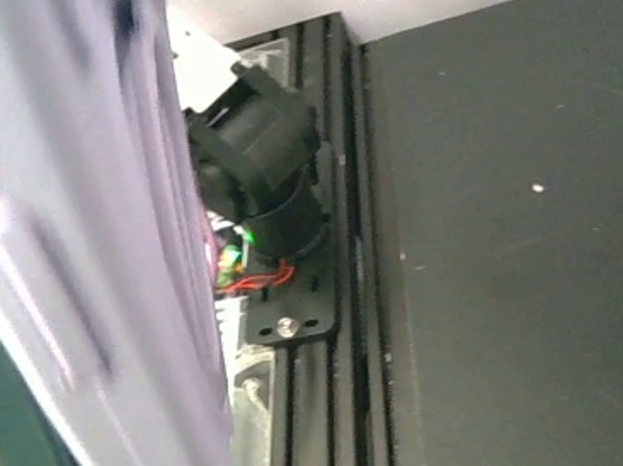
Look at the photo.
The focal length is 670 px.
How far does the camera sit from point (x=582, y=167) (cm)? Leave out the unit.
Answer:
49.7
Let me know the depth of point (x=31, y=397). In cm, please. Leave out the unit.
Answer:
6.1
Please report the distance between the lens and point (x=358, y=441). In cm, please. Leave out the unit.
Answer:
42.6
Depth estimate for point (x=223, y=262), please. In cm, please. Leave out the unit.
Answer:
54.7
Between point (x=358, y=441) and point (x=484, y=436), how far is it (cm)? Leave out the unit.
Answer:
8.2
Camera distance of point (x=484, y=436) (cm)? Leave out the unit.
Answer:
39.4
